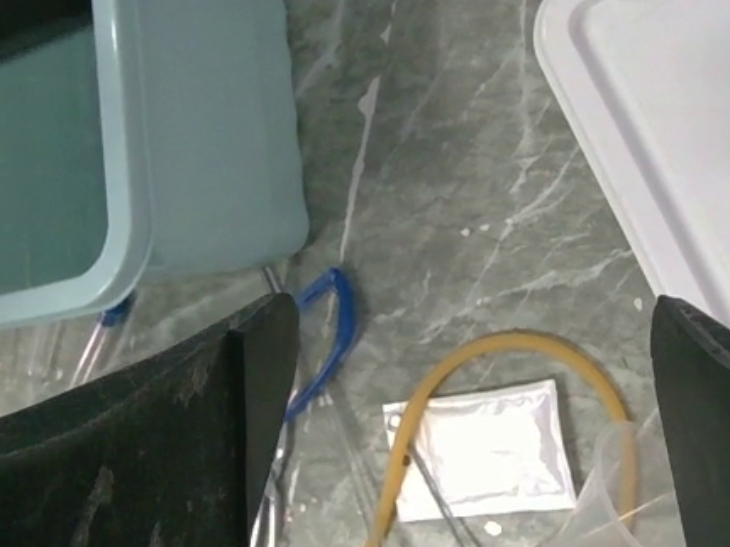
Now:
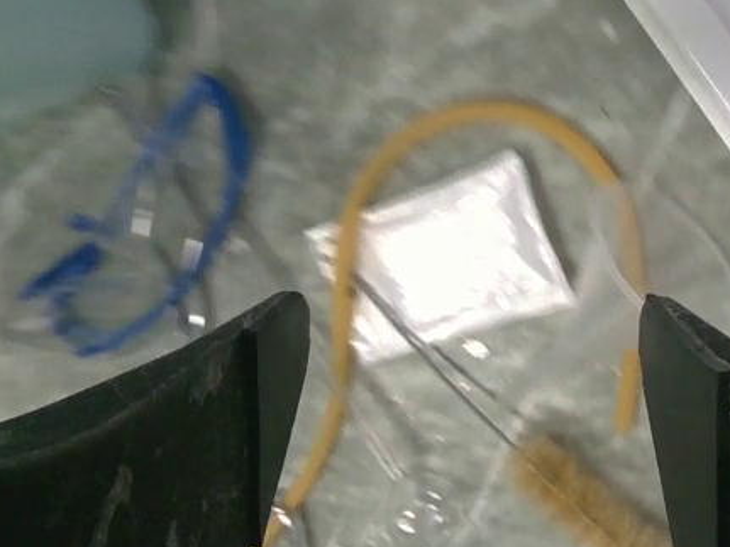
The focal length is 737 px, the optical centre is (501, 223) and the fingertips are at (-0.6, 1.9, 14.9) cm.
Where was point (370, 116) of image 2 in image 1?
[449, 326]
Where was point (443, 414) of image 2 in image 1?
out of view
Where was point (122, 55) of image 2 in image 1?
[285, 244]
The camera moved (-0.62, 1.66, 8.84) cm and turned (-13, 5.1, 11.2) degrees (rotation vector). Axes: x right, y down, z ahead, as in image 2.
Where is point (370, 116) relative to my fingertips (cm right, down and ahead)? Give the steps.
In image 1: (449, 326)
Lens distortion: small
With the camera's turn undone = (449, 326) rotated by (13, -5.1, -11.2) degrees = (388, 174)
Parallax in y = 174 - 116 = 58 px
Pixels from centre = 174 - 223 = -49 px
Depth = (focal length · move down - pixels from centre · move ahead) / parallax = (737 · 1.66 - (-49) · 8.84) / 58 = (1223.42 - (-433.16)) / 58 = 1656.58 / 58 = 28.6 cm
Right of the camera = (x - centre x) · depth / focal length = (370 - 501) · 28.6 / 737 = -5.1 cm
Down from the camera = (y - centre y) · depth / focal length = (116 - 223) · 28.6 / 737 = -4.2 cm
Offset = (right, down, depth) - fingertips = (-5.1, -4.2, 28.6) - (-0.6, 1.9, 14.9) = (-4.5, -6.1, 13.7) cm
Between the fingers? no
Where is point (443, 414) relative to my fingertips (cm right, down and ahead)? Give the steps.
In image 1: out of view, so can't triangulate
Depth by eye ≈ 30.3 cm
Right of the camera = (x - centre x) · depth / focal length = (443 - 501) · 30.3 / 737 = -2.4 cm
Down from the camera = (y - centre y) · depth / focal length = (414 - 223) · 30.3 / 737 = 7.9 cm
Offset = (right, down, depth) - fingertips = (-2.4, 7.9, 30.3) - (-0.6, 1.9, 14.9) = (-1.8, 6.0, 15.4) cm
Between the fingers? no
